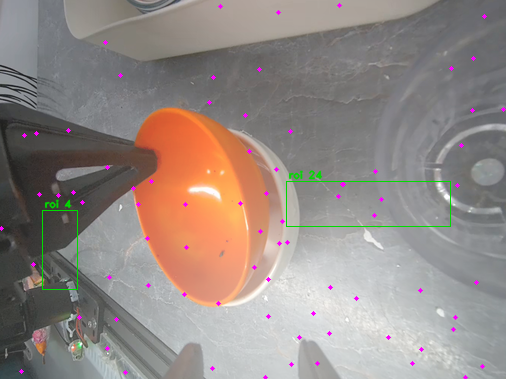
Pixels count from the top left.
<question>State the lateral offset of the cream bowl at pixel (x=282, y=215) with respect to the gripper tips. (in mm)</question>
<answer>right: 21mm</answer>
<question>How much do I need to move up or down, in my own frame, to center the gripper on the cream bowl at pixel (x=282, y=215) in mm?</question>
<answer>up: 18mm</answer>
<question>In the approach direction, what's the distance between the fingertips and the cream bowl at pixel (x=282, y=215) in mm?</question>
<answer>68mm</answer>
